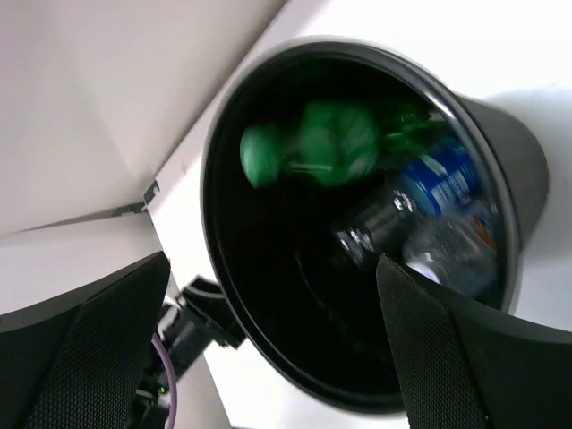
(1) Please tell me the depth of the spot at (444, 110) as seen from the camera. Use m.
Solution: 0.151 metres
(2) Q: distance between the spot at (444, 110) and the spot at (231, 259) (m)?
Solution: 0.220 metres
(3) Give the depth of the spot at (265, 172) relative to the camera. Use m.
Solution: 0.281 metres
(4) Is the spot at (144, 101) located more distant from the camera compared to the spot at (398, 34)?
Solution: yes
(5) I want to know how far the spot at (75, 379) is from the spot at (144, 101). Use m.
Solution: 0.628 metres
